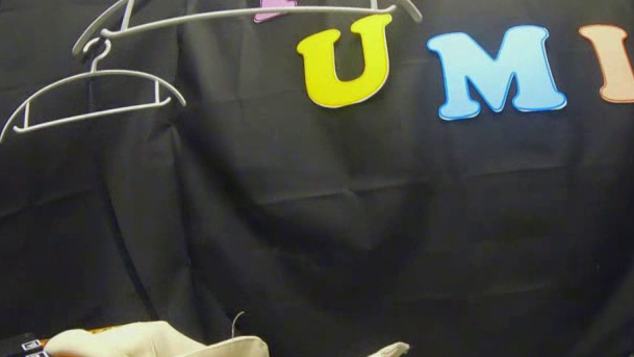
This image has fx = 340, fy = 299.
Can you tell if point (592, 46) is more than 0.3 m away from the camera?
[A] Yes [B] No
[A]
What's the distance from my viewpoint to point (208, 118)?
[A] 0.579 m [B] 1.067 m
[B]
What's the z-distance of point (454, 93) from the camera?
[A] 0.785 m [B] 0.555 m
[A]
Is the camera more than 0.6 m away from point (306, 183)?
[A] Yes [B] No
[A]
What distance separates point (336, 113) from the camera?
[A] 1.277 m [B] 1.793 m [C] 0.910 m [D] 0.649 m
[C]
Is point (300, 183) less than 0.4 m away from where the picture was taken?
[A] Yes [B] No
[B]
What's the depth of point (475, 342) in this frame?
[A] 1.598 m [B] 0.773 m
[B]
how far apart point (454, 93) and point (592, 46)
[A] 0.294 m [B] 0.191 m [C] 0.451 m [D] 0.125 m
[C]
